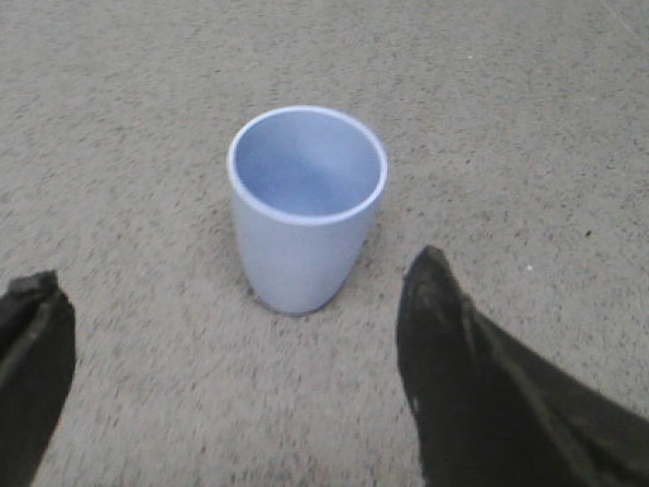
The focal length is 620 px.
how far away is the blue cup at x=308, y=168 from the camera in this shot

35.9 cm

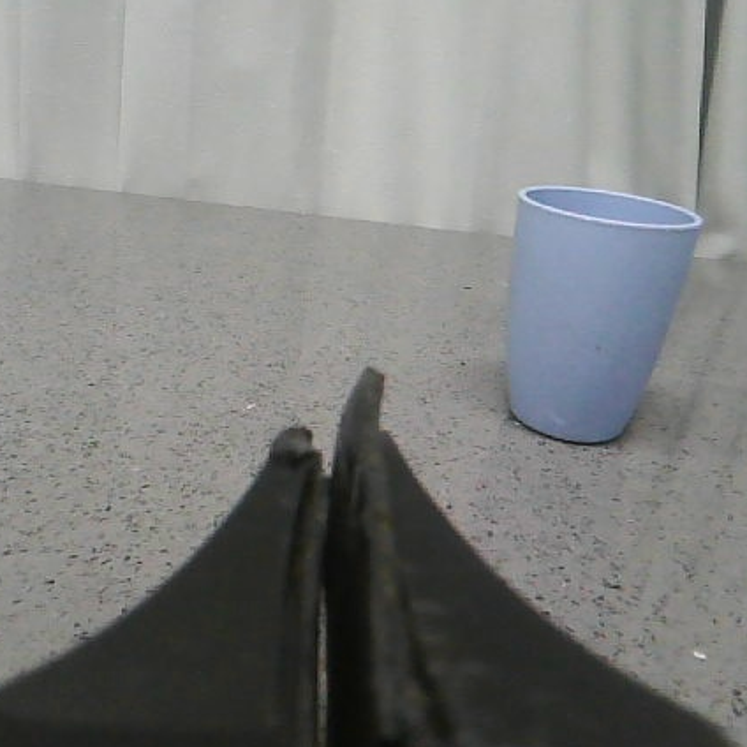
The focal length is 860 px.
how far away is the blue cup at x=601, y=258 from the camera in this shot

35.4 cm

